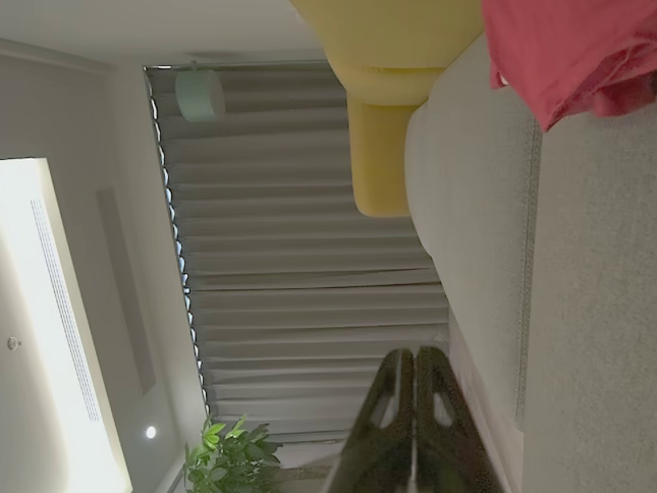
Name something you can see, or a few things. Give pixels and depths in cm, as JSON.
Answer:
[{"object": "garment", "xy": [593, 9], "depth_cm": 16.6}]

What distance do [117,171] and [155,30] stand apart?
4.691ft

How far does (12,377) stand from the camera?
2.83 m

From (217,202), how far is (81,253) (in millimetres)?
944

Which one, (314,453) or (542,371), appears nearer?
(542,371)

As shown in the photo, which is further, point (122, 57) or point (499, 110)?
point (122, 57)

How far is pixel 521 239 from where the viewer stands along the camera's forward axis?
21.75 inches

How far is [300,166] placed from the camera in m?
3.72

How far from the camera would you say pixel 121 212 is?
375.9 centimetres

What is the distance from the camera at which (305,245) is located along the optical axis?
12.567 feet

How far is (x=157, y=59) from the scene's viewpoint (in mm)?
3417

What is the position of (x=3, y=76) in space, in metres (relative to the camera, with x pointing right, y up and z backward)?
(-1.563, 0.808, -2.814)

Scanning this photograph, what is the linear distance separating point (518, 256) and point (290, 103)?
10.689 ft

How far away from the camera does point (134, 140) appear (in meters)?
3.75

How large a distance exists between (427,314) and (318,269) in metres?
0.91

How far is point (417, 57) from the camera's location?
4.180 feet

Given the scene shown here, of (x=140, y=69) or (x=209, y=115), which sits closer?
(x=209, y=115)

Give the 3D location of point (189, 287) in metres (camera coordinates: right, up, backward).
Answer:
(-1.030, -0.325, -3.996)
